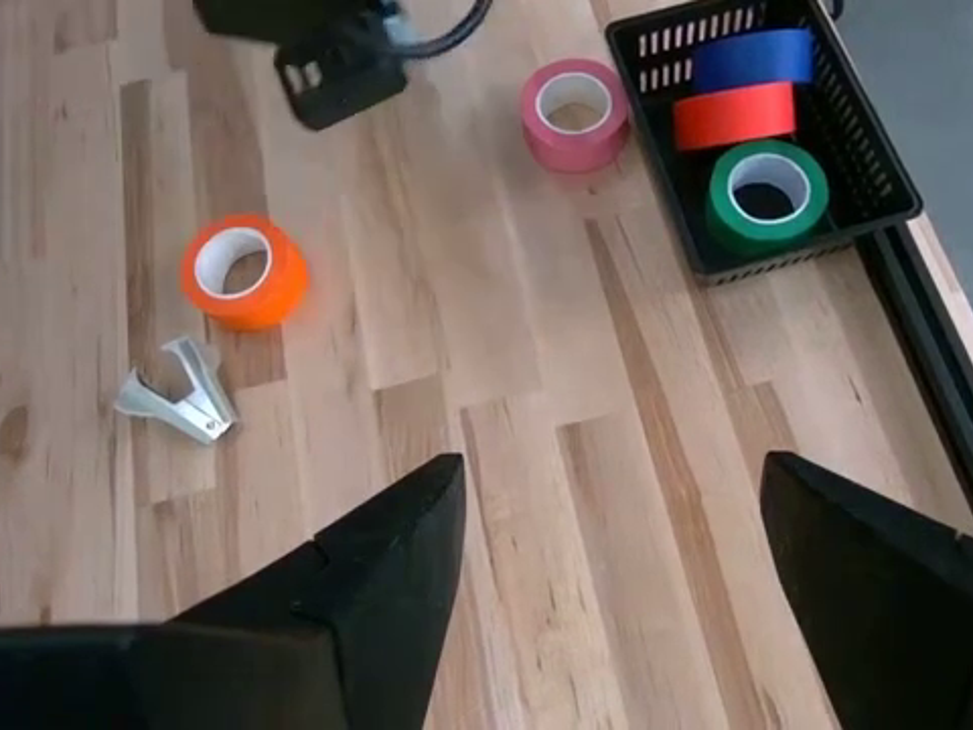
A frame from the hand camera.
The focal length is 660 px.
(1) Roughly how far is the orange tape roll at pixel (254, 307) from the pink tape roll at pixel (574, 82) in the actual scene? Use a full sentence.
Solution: Between the orange tape roll at pixel (254, 307) and the pink tape roll at pixel (574, 82), the distance is 22.0 cm.
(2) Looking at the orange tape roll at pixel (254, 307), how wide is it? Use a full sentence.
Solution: To grasp the orange tape roll at pixel (254, 307), the gripper must open about 6.5 cm.
